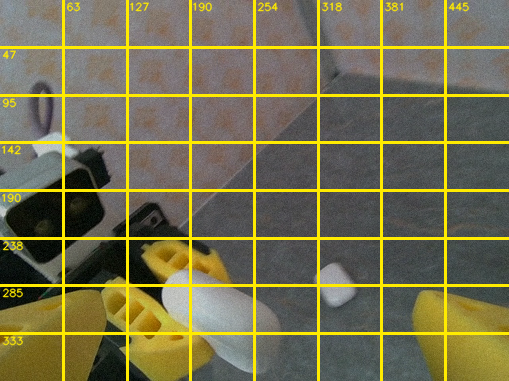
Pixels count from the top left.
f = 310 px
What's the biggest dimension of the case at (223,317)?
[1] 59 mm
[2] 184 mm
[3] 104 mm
[1] 59 mm
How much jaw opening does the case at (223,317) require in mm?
26 mm
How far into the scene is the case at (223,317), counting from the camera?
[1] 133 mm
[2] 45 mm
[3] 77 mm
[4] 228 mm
[1] 133 mm
